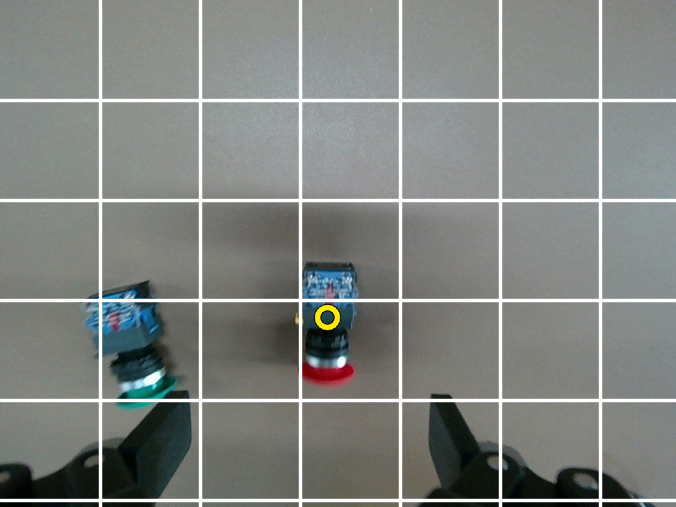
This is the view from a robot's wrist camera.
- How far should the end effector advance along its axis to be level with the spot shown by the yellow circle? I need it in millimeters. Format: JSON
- {"answer_mm": 98}
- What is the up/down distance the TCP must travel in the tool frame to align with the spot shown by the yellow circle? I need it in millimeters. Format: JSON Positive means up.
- {"up_mm": 9}
